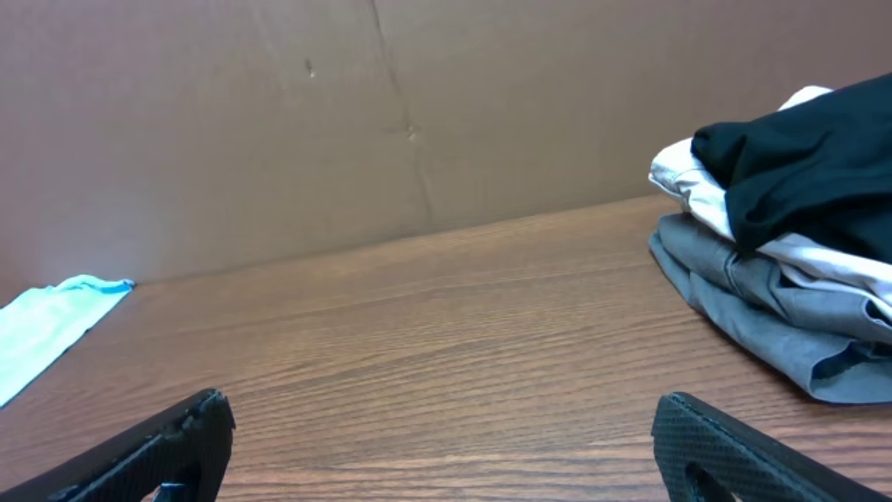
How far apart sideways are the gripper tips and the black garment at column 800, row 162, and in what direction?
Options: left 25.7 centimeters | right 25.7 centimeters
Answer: right 25.7 centimeters
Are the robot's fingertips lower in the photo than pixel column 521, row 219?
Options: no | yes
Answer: yes
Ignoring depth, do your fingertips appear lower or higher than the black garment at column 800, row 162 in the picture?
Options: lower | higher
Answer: lower
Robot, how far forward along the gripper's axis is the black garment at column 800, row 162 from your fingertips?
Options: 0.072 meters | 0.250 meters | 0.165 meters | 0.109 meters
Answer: 0.250 meters
